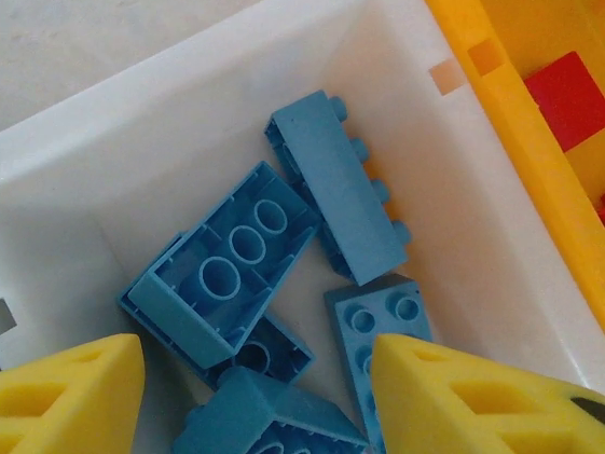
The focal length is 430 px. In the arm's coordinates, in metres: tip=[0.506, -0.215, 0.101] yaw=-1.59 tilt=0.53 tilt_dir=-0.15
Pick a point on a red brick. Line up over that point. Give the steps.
Red brick: pixel (567, 98)
Where the gripper would land: (247, 322)
Error right in the image ~ 0.123 m
Error up in the image ~ 0.075 m
Image right, in the arm's axes = (cos(yaw), sin(yaw)) = (cos(-1.59), sin(-1.59)) = (-0.019, -1.000)
Image up, in the arm's axes = (-sin(yaw), cos(yaw)) = (1.000, -0.019)
Move = error right * image right + error up * image up = 0.123 * (-0.019, -1.000) + 0.075 * (1.000, -0.019) = (0.073, -0.124) m
Target = tip + move = (0.506, -0.215) + (0.073, -0.124) = (0.579, -0.339) m
Distance to move = sqrt(0.073**2 + (-0.124)**2) = 0.144 m
Already lined up (within 0.02 m)? 0.144 >= 0.02, so no
